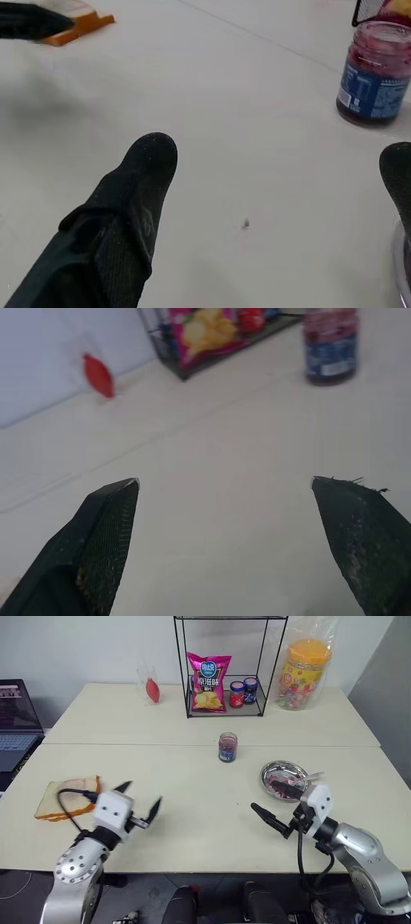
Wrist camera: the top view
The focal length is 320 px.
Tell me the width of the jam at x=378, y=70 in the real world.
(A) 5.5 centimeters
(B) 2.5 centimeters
A
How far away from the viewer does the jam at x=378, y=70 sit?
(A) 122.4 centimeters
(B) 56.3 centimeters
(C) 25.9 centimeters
C
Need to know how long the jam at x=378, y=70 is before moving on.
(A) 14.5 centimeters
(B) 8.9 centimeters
B
